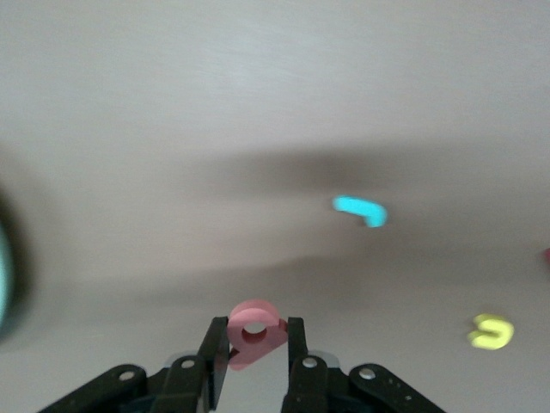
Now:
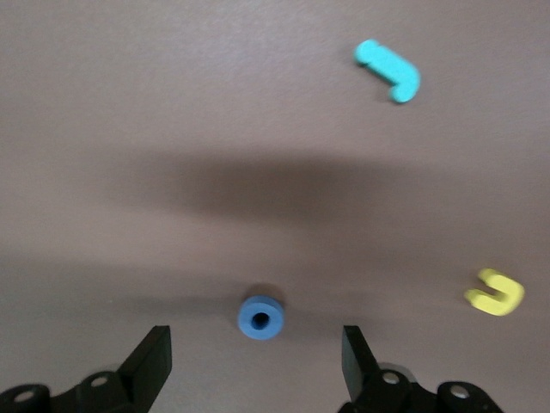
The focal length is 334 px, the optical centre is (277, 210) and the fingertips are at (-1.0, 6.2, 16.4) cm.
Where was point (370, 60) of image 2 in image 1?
[347, 208]
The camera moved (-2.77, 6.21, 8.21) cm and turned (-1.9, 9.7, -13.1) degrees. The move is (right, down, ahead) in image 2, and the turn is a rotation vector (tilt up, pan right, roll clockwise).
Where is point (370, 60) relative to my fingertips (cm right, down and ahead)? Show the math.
Match in image 1: (347, 208)
Lens distortion: small
Corrected for the turn = (347, 208) rotated by (1.9, -9.7, 13.1) degrees = (290, 206)
Disparity in y = 206 - 60 = 146 px
Pixels from centre = 206 - 210 = -4 px
Depth = (focal length * move down - pixels from centre * move ahead) / disparity = (334 * 6.21 - (-4) * 8.21) / 146 = (2074.14 - (-32.84)) / 146 = 2106.98 / 146 = 14.4 cm
Right of the camera = (x - centre x) * depth / focal length = (370 - 277) * 14.4 / 334 = 4.0 cm
Down from the camera = (y - centre y) * depth / focal length = (60 - 210) * 14.4 / 334 = -6.5 cm
Offset = (right, down, depth) - fingertips = (4.0, -6.5, 14.4) - (-1.0, 6.2, 16.4) = (5.0, -12.7, -2.0) cm
Is that point where the fingertips would close? no
